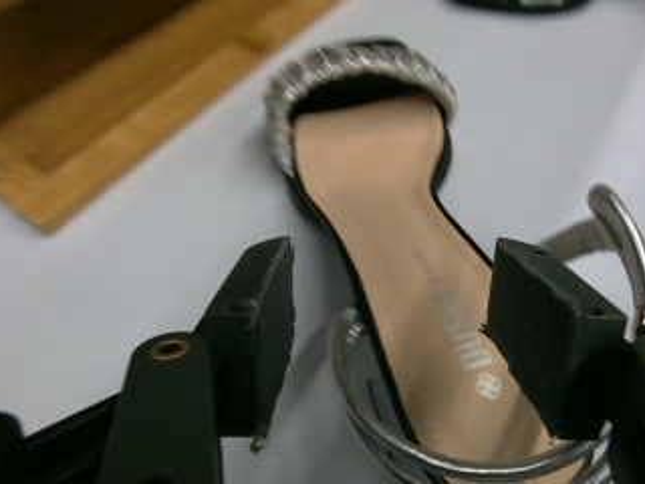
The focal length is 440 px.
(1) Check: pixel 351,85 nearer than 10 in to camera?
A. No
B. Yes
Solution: B.
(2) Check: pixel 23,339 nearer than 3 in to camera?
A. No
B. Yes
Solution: A.
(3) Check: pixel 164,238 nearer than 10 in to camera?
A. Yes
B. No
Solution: A.
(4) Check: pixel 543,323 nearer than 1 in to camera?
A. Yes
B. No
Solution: B.
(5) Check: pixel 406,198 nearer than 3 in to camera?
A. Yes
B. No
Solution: B.
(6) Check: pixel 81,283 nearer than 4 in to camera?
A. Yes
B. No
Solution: B.
